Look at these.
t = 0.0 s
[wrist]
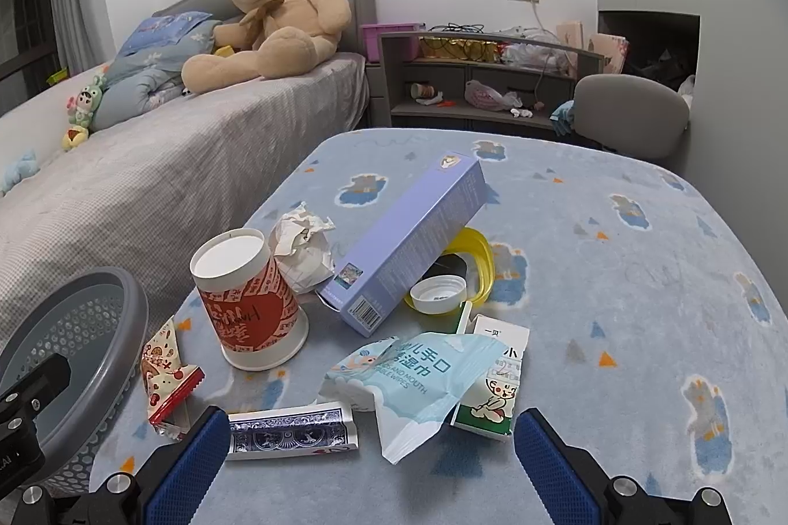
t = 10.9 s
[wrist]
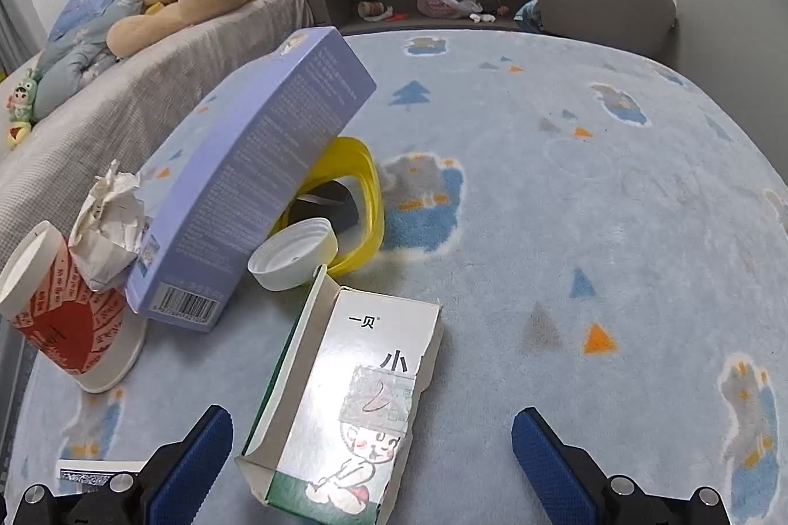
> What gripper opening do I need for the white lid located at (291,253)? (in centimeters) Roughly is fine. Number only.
4
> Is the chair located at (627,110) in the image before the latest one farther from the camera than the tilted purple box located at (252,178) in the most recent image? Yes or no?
Yes
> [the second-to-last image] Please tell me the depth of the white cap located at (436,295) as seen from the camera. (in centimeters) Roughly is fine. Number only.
24
